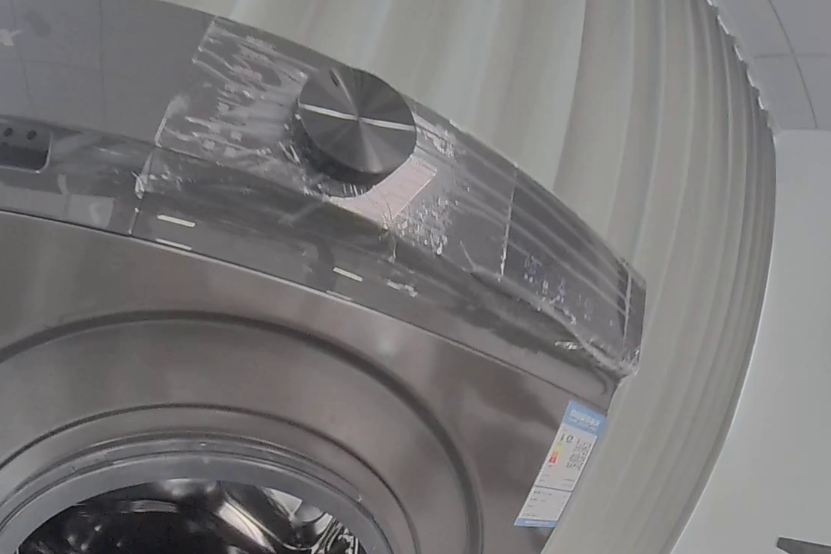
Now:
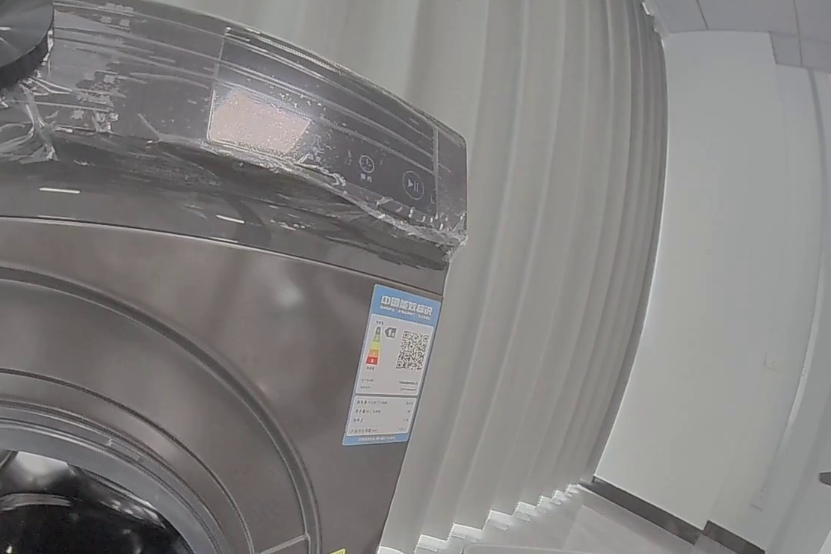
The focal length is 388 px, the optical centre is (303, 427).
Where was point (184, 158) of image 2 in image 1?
[484, 287]
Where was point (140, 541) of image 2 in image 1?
out of view
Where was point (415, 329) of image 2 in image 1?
[585, 437]
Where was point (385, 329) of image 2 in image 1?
[567, 436]
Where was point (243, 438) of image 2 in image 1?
[450, 509]
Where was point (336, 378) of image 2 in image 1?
[526, 471]
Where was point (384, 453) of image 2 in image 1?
[537, 535]
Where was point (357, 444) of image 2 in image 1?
[523, 525]
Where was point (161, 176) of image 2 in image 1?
[464, 296]
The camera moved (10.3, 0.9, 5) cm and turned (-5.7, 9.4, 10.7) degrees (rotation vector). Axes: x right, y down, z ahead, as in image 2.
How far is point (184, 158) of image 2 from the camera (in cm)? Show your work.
In image 1: (484, 287)
Lens distortion: too large to triangulate
Depth ≈ 14.9 cm
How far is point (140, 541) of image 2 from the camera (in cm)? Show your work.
In image 1: out of view, so can't triangulate
Depth ≈ 57.2 cm
